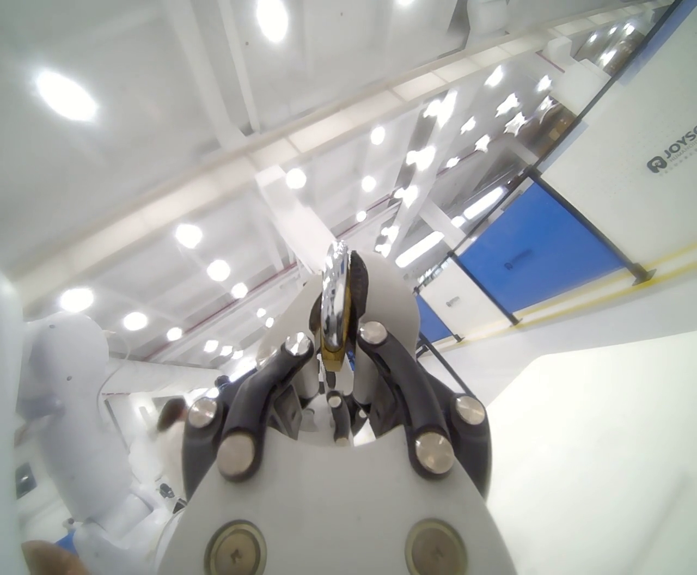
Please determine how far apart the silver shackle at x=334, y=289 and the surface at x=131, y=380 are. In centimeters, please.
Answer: 757.4 centimeters.
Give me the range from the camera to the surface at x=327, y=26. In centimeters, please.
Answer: 350.1 centimeters.
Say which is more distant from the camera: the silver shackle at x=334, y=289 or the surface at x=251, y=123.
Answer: The surface at x=251, y=123.
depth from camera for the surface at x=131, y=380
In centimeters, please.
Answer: 555.8 centimeters.
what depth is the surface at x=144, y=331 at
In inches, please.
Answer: 218.9 inches.
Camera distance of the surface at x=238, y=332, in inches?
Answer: 295.1 inches.
